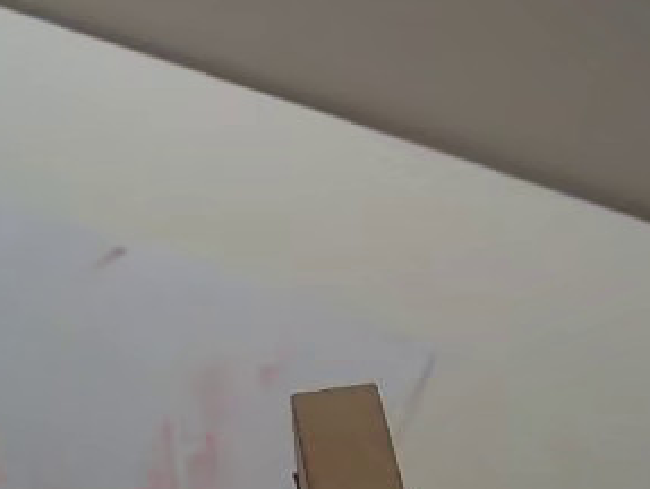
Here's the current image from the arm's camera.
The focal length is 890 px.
1. Estimate depth: point <19, 195>.
36.0 cm
2. What's the depth to point <327, 333>?
32.3 cm
3. When you look at this picture and think about how far things are from the camera, which would you say is nearer, point <243, 35> or point <275, 207>?
Point <275, 207>
4. which one closer to camera, point <96, 456> or point <601, 146>?
Point <96, 456>
5. Straight-line distance, point <19, 195> to point <275, 207>?
10.1 cm
6. Find the distance between point <347, 73> and the camera.
44.5 cm
